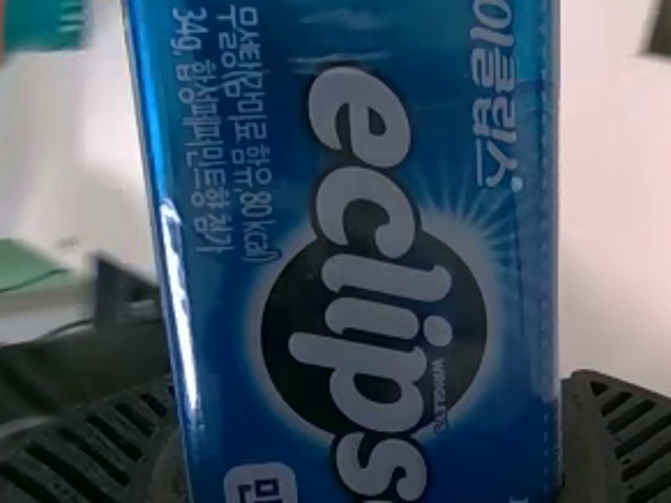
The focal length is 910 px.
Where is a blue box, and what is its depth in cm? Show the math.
Pixel: (349, 93)
Edge pixels: (170, 327), (555, 321)
Size in the image = sqrt((555 - 170)**2 + (327 - 321)**2) = 385 px
True size ~ 3.6 cm
Depth = focal length * true size / size in the image = 910 * 3.6 / 385 = 8.5 cm
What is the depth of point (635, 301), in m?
0.33
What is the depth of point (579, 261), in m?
0.34
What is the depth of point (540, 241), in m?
0.08
